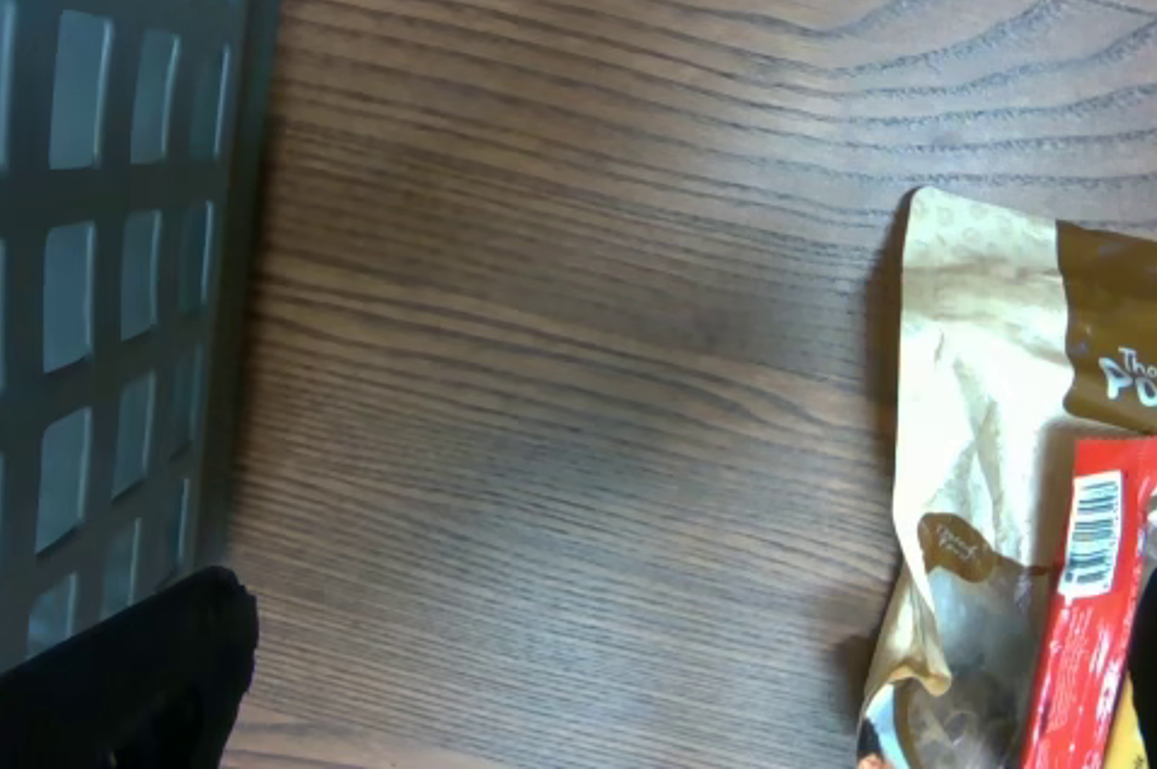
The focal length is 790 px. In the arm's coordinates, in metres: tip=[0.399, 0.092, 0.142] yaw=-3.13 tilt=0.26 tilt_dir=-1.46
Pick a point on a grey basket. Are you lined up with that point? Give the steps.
Grey basket: pixel (88, 3)
Going straight down, the gripper lands at: (685, 350)
Gap right in the picture: about -0.101 m
Gap up in the picture: about 0.080 m
Picture right, in the arm's axes = (cos(yaw), sin(yaw)) = (cos(-3.13), sin(-3.13)) = (-1.000, -0.012)
Picture up, in the arm's axes = (-sin(yaw), cos(yaw)) = (0.012, -1.000)
Move = gap right * picture right + gap up * picture up = -0.101 * (-1.000, -0.012) + 0.080 * (0.012, -1.000) = (0.102, -0.079) m
Goal = tip + move = (0.399, 0.092) + (0.102, -0.079) = (0.501, 0.013) m
Length of the move = sqrt(0.102^2 + (-0.079)^2) = 0.129 m
Lined up (within 0.02 m)? 0.129 >= 0.02, so no
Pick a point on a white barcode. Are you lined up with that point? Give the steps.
White barcode: pixel (1095, 499)
Going straight down, the gripper lands at: (685, 350)
Gap right in the picture: about 0.105 m
Gap up in the picture: about -0.026 m
Picture right, in the arm's axes = (cos(yaw), sin(yaw)) = (cos(-3.13), sin(-3.13)) = (-1.000, -0.012)
Picture up, in the arm's axes = (-sin(yaw), cos(yaw)) = (0.012, -1.000)
Move = gap right * picture right + gap up * picture up = 0.105 * (-1.000, -0.012) + (-0.026) * (0.012, -1.000) = (-0.105, 0.025) m
Goal = tip + move = (0.399, 0.092) + (-0.105, 0.025) = (0.294, 0.117) m
Length of the move = sqrt((-0.105)^2 + 0.025^2) = 0.108 m
Lined up (within 0.02 m)? 0.108 >= 0.02, so no
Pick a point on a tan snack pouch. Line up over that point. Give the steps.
Tan snack pouch: pixel (1085, 332)
Going straight down, the gripper lands at: (685, 350)
Gap right in the picture: about 0.110 m
Gap up in the picture: about 0.012 m
Picture right, in the arm's axes = (cos(yaw), sin(yaw)) = (cos(-3.13), sin(-3.13)) = (-1.000, -0.012)
Picture up, in the arm's axes = (-sin(yaw), cos(yaw)) = (0.012, -1.000)
Move = gap right * picture right + gap up * picture up = 0.110 * (-1.000, -0.012) + 0.012 * (0.012, -1.000) = (-0.110, -0.013) m
Goal = tip + move = (0.399, 0.092) + (-0.110, -0.013) = (0.289, 0.079) m
Length of the move = sqrt((-0.110)^2 + (-0.013)^2) = 0.111 m
Already lined up (within 0.02 m)? 0.111 >= 0.02, so no
